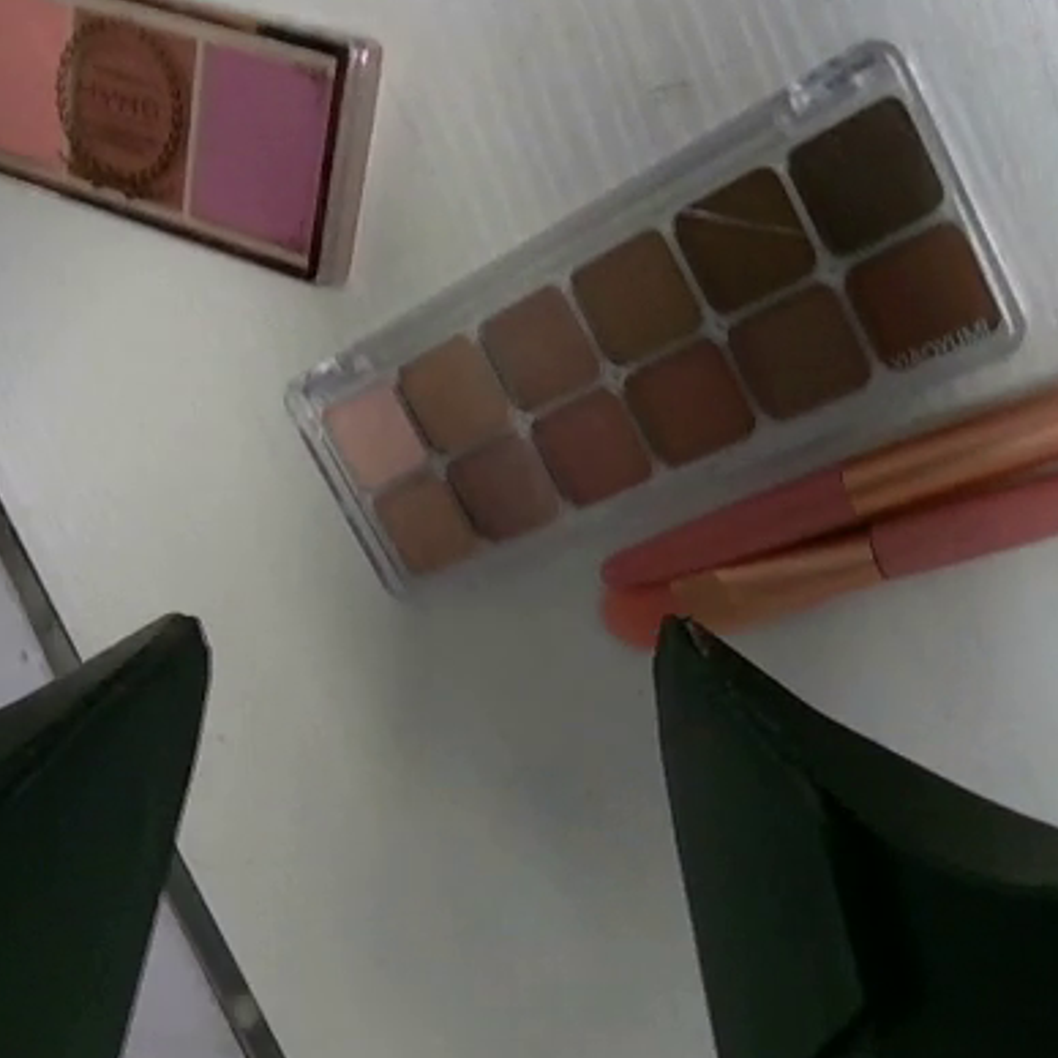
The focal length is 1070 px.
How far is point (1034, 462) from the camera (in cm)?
16.7
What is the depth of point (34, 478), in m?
0.274
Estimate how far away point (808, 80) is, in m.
0.167
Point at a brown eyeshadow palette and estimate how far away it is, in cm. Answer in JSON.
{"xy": [756, 301], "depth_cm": 17.9}
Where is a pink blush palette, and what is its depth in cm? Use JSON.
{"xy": [211, 124], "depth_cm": 20.9}
